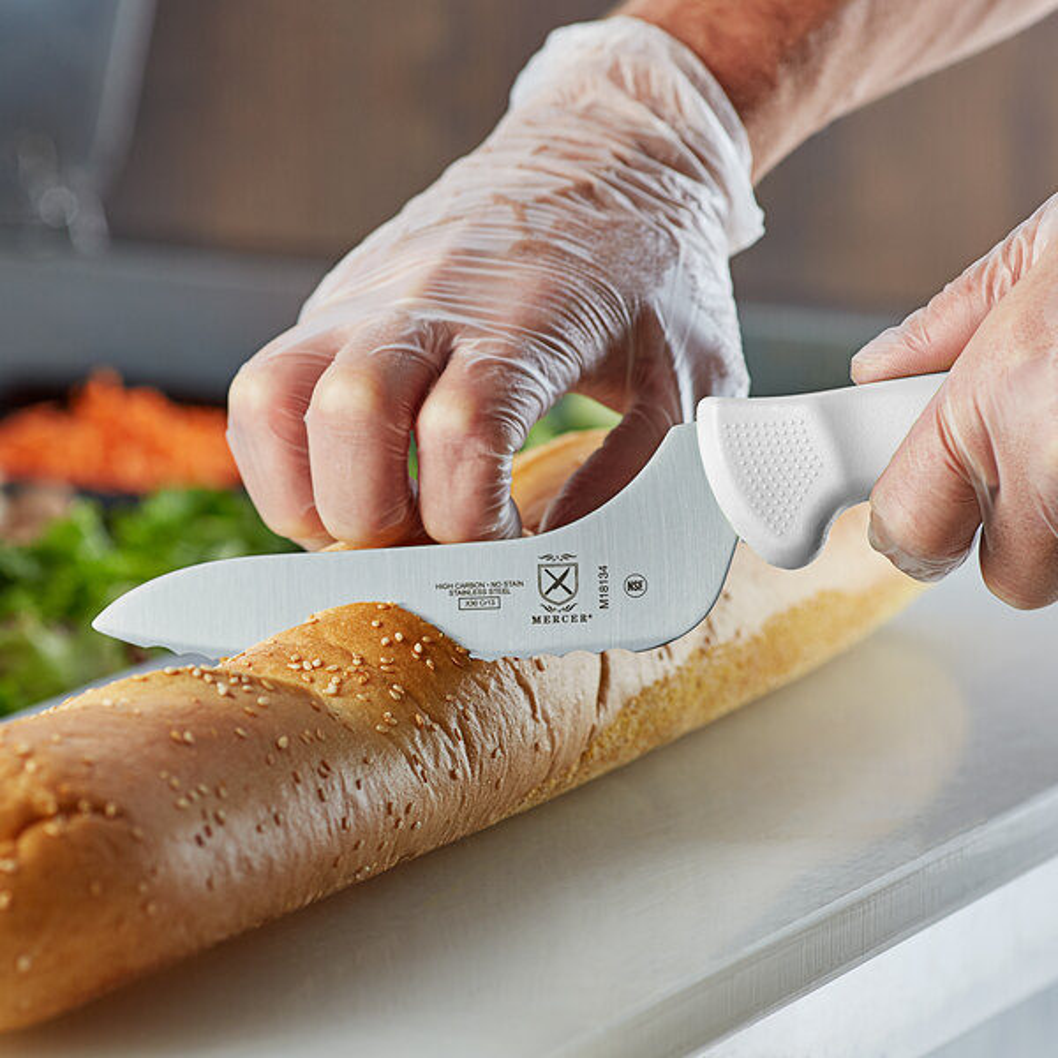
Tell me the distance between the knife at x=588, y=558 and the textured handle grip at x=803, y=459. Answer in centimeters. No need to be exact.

Estimated: 5 centimeters.

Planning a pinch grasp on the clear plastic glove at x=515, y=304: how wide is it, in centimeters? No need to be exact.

I'd estimate 9 centimeters.

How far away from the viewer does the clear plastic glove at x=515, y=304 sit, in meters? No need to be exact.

About 0.57 meters.

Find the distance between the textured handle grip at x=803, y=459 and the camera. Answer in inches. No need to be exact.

20 inches, roughly.

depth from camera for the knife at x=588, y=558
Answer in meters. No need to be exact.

I'd estimate 0.51 meters.

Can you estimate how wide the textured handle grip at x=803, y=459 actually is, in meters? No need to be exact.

My estimate is 0.03 meters.

